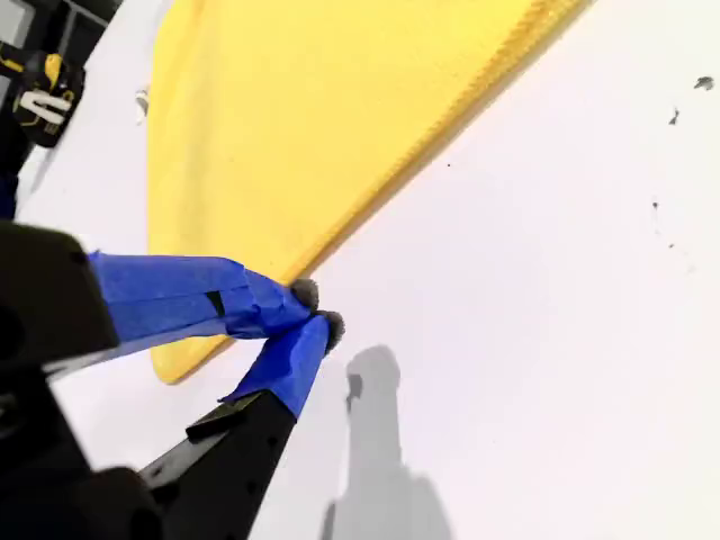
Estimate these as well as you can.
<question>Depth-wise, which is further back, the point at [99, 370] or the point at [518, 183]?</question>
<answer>point at [99, 370]</answer>
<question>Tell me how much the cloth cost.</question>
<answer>I can't tell what the cloth cost from a photo.</answer>
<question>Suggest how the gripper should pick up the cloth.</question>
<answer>Pinch the cloth gently by an edge or corner and lift it slowly so it doesn't slip.</answer>
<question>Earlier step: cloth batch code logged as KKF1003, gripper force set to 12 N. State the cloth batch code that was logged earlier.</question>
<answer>The cloth batch code logged earlier was KKF1003.</answer>
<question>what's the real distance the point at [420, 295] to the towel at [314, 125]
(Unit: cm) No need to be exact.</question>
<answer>9</answer>
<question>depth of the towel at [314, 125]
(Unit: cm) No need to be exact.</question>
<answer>20</answer>
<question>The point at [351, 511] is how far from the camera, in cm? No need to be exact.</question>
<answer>14</answer>
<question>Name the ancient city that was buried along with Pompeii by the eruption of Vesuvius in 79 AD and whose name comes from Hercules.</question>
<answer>Herculaneum</answer>
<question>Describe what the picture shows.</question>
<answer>A gripper with blue-wrapped fingers and dark tips is held over a yellow cloth on a white surface that has a few dark marks.</answer>
